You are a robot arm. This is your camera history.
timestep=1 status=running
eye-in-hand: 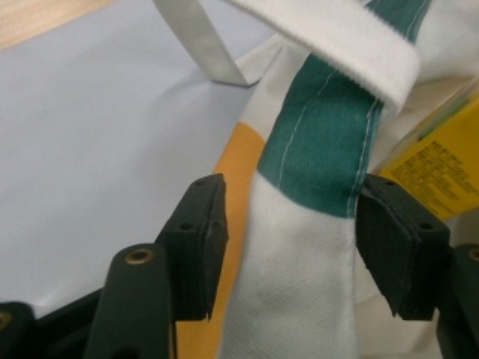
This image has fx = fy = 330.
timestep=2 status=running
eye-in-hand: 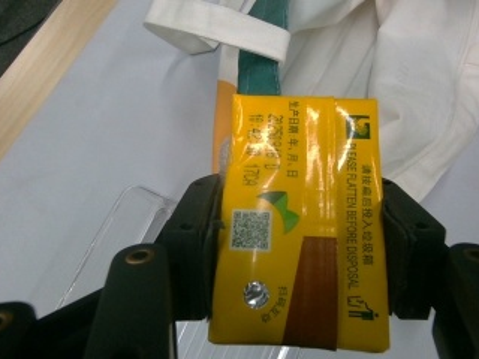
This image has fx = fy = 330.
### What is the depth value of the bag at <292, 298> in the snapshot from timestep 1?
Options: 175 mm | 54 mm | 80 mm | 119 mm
80 mm

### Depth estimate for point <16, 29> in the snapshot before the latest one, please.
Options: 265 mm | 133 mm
265 mm

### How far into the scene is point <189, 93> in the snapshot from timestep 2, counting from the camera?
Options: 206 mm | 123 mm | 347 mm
347 mm

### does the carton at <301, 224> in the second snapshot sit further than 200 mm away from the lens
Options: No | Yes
No

